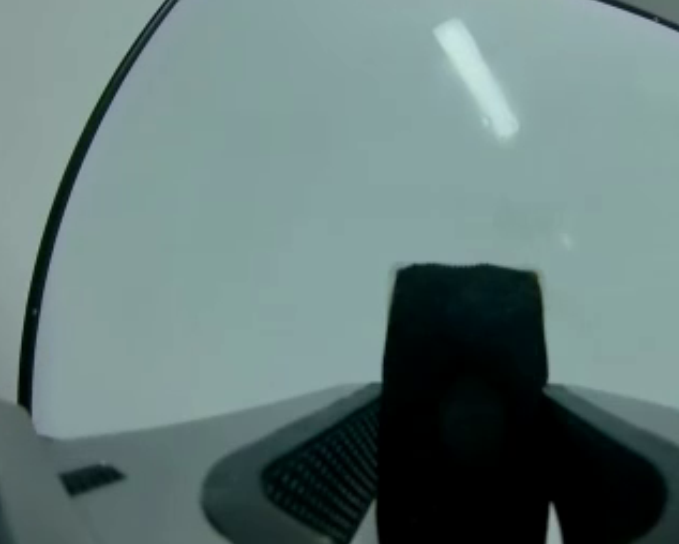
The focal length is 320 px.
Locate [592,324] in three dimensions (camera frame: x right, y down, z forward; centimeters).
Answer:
(16.7, 4.3, 17.6)

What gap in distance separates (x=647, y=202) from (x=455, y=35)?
0.241 m

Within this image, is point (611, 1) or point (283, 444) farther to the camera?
point (611, 1)

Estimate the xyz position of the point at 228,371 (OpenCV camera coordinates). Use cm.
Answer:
(-7.1, 6.2, 21.3)

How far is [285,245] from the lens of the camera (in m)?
0.223

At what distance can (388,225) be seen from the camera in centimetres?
21.4

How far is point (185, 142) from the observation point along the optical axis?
25.6cm

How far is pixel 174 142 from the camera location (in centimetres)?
25.8

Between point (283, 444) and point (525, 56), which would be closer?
point (283, 444)

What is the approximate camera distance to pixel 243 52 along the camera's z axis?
27.1 cm

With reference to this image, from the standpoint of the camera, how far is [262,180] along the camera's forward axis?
0.237 metres

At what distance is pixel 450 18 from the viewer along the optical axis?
249 mm

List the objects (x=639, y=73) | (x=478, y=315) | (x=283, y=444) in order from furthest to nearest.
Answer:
(x=639, y=73) > (x=478, y=315) > (x=283, y=444)

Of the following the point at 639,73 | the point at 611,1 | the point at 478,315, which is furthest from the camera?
the point at 611,1

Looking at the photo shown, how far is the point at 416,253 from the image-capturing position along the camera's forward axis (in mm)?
207

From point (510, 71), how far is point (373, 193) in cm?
17.6

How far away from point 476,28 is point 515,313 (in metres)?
0.304

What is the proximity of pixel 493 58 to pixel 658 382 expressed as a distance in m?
0.313

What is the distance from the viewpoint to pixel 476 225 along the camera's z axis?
20.4cm

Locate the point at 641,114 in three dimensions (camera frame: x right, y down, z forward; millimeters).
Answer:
(284, -151, 195)

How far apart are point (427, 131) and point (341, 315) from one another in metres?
0.148

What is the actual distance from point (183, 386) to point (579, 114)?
372mm

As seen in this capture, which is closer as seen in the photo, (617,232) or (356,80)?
(617,232)
